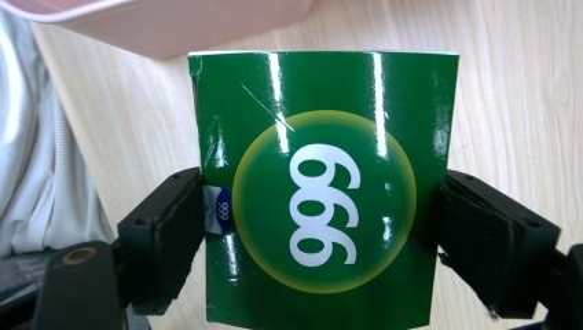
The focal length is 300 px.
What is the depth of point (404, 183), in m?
0.075
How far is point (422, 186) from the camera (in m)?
0.077
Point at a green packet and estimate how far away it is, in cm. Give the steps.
Location: (325, 123)
Opposite edges: (205, 189), (435, 189)
Apparent span = 435 - 205 = 230 px
Physical span ≈ 6.0 cm
Distance = focal length * physical span / apparent span = 300 * 6.0 / 230 = 7.8 cm
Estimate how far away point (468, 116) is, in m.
0.267
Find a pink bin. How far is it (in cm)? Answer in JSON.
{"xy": [161, 29], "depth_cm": 17.0}
